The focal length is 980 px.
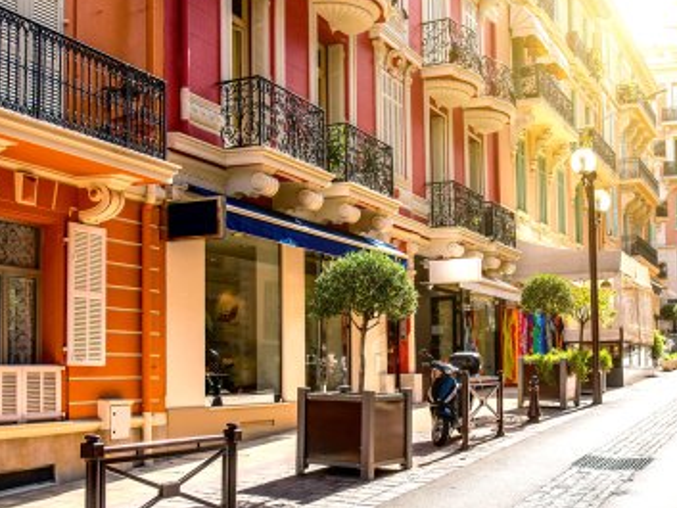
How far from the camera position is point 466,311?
23.3m

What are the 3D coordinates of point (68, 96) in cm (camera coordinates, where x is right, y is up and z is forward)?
(-298, 174, 1102)

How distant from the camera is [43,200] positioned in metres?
10.8

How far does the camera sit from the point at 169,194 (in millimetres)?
12703

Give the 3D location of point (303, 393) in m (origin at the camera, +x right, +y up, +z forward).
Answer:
(-0.36, -1.49, 10.40)

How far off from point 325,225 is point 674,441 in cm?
680

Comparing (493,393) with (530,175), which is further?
(530,175)

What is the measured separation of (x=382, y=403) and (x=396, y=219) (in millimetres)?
8982

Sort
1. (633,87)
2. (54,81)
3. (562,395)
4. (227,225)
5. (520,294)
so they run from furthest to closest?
1. (633,87)
2. (520,294)
3. (562,395)
4. (227,225)
5. (54,81)

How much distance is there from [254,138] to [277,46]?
81.7 inches

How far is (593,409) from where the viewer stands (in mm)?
17397

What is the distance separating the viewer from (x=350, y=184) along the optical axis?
1615 cm

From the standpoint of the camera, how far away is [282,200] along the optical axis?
15637 millimetres

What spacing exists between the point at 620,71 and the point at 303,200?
3226cm

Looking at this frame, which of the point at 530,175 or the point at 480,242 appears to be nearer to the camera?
the point at 480,242

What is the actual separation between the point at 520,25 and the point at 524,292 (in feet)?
33.6

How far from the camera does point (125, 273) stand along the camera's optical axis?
12.1 metres

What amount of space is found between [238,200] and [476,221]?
32.7ft

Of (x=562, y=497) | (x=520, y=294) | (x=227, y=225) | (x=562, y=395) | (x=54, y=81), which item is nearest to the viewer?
(x=562, y=497)

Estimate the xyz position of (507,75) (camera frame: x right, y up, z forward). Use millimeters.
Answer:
(4383, 4620, 25229)

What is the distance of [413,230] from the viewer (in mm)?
20153

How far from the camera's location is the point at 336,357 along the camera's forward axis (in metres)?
17.3
